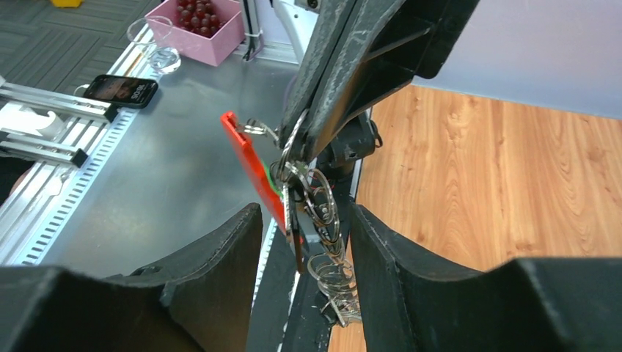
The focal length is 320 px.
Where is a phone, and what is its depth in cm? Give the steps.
Location: (128, 92)
Edges: (87, 88), (153, 95)
Apparent size = sqrt((153 - 87)^2 + (95 - 88)^2) = 66 px
Physical size ≈ 14.7 cm
Distance = focal length * physical size / apparent size = 320 * 14.7 / 66 = 71.3 cm
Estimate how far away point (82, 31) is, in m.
2.060
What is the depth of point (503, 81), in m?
0.672
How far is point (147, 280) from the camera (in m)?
0.061
